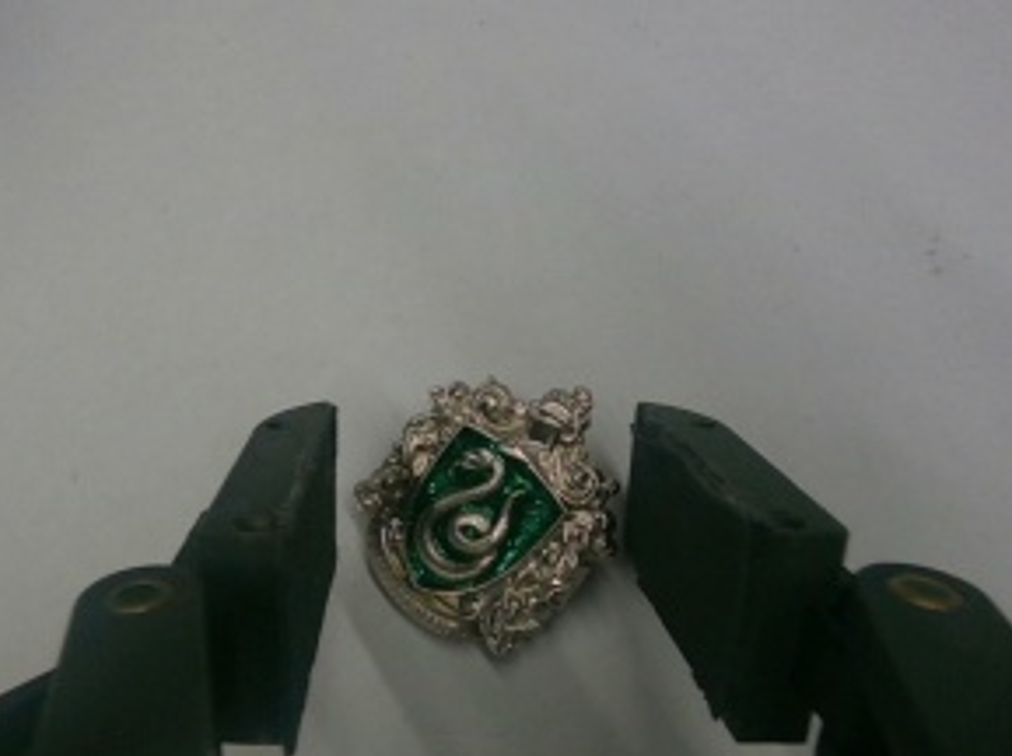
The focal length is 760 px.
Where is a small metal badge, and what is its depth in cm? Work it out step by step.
Pixel: (484, 495)
Edge pixels: (408, 615), (585, 389)
Size in the image = sqrt((585 - 408)^2 + (615 - 389)^2) = 287 px
Physical size ≈ 3.9 cm
Distance = focal length * physical size / size in the image = 760 * 3.9 / 287 = 10.3 cm
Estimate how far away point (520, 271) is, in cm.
12.8
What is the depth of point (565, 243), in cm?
12.9
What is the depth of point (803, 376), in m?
0.115
